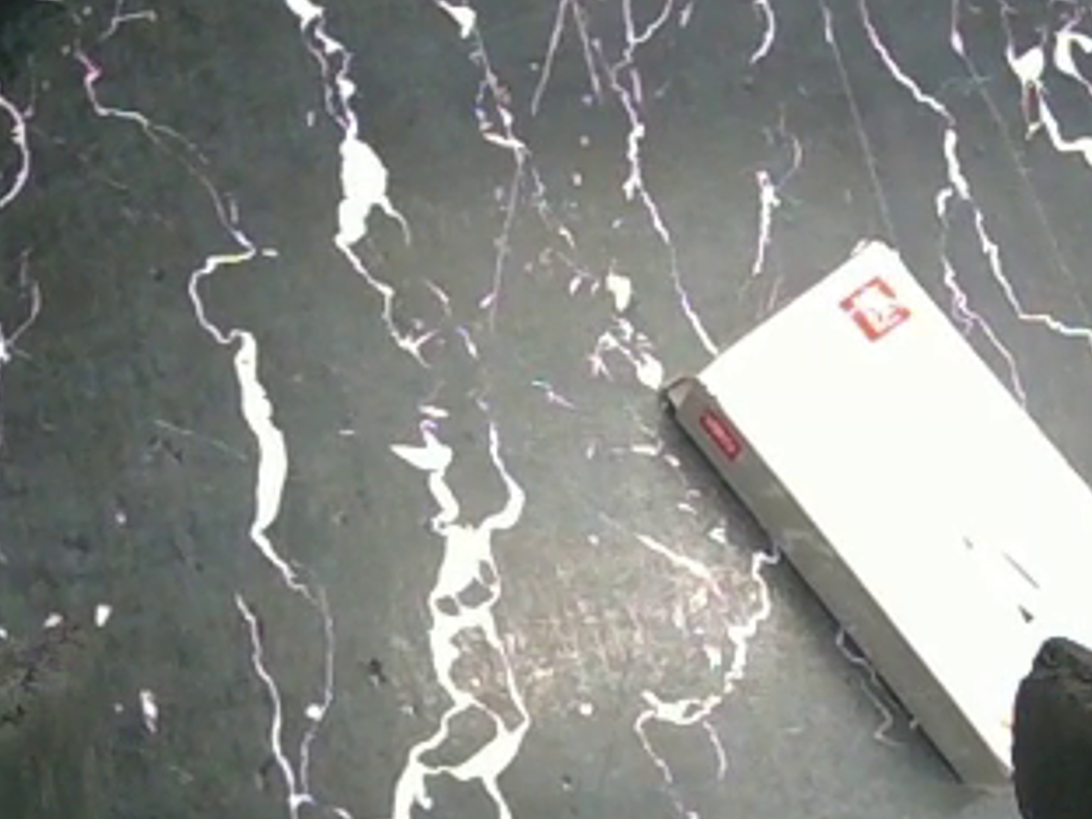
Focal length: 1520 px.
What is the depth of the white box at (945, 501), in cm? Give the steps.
Physical size ≈ 6.0 cm
Opposite edges: (823, 600), (1038, 427)
Size in the image = √((1038 - 823)² + (600 - 427)²) = 276 px
Distance = focal length · physical size / size in the image = 1520 · 6.0 / 276 = 33.0 cm
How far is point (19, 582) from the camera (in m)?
0.345
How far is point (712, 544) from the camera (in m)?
0.356
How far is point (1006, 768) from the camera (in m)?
0.319
